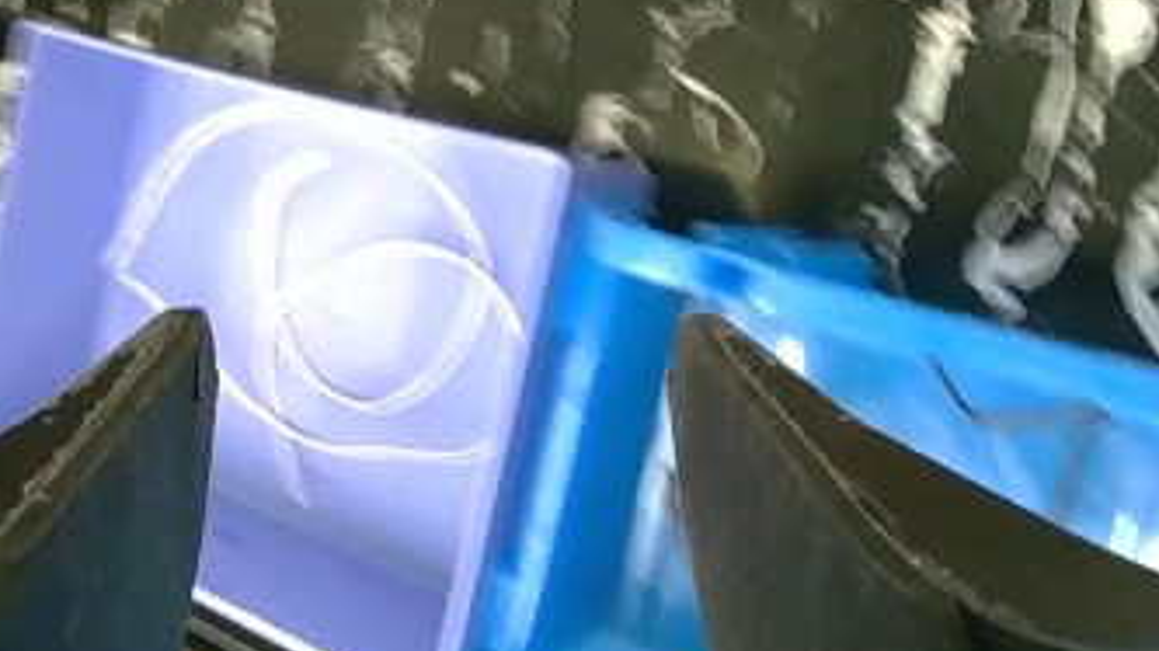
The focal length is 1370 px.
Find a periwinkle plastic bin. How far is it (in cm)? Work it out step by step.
Location: (360, 248)
Endpoints: (212, 603), (334, 102)
Size in pixels = √((334 − 212)² + (603 − 102)²) = 516 px
Real size ≈ 18.1 cm
Depth = focal length × real size / size in pixels = 1370 × 18.1 / 516 = 48.1 cm
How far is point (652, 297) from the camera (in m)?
0.41
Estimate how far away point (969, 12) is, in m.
0.40
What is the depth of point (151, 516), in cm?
11.8
